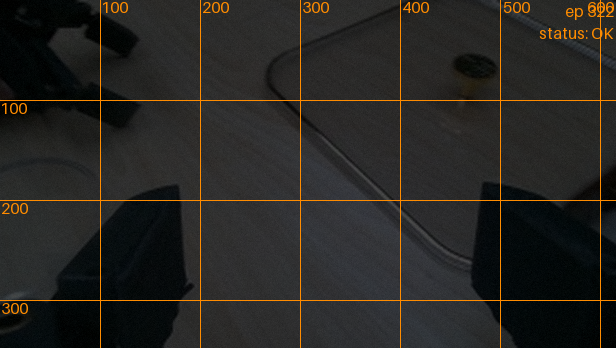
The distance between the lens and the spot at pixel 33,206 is 0.299 m.
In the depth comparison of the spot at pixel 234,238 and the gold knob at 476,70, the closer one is the spot at pixel 234,238.
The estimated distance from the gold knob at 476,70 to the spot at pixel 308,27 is 0.165 m.
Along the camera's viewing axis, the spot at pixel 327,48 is 0.415 m out.
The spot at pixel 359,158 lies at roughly 0.327 m from the camera.
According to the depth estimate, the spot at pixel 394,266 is 0.270 m from the camera.
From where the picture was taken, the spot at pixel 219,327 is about 0.245 m away.
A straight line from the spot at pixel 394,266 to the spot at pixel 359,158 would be 0.086 m long.
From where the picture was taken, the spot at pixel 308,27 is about 0.440 m away.
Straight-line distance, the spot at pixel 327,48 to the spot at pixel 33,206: 0.264 m.
